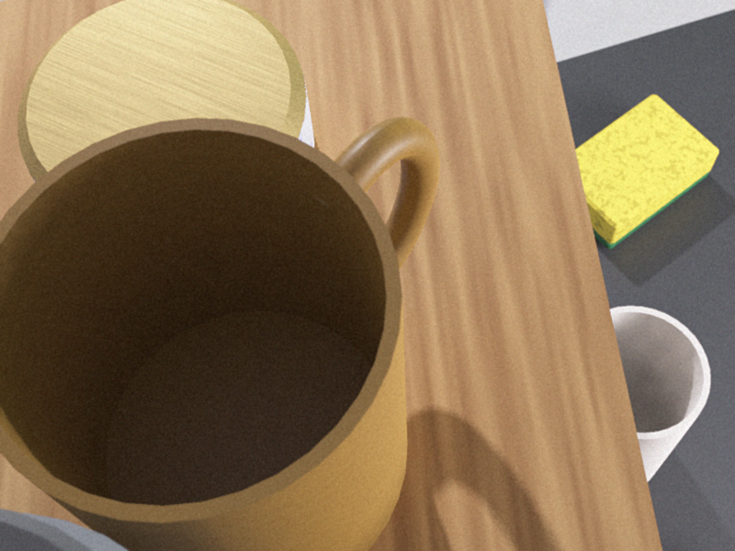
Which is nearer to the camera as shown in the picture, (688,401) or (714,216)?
(688,401)

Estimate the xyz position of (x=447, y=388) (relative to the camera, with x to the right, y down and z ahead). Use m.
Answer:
(0.023, 0.032, 0.290)

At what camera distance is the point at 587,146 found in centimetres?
65.4

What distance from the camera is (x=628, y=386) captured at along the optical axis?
0.593 metres

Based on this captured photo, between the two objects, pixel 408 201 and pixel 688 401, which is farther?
pixel 688 401

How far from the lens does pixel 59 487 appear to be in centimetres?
18.4

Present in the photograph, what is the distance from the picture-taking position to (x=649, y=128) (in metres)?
0.658

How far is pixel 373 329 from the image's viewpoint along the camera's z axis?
259mm

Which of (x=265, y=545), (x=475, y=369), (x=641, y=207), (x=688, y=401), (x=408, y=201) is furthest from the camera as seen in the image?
(x=641, y=207)

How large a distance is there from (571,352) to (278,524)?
12.4 centimetres

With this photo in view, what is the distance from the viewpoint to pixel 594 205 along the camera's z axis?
63.6cm

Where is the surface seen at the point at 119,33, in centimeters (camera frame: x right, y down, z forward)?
(-7.4, -7.3, 30.8)

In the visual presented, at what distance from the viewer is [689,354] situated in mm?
510

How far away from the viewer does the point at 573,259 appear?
30.7 cm

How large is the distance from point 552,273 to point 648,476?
29.1cm

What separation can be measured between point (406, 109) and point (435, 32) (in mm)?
33

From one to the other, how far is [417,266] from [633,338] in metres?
0.264
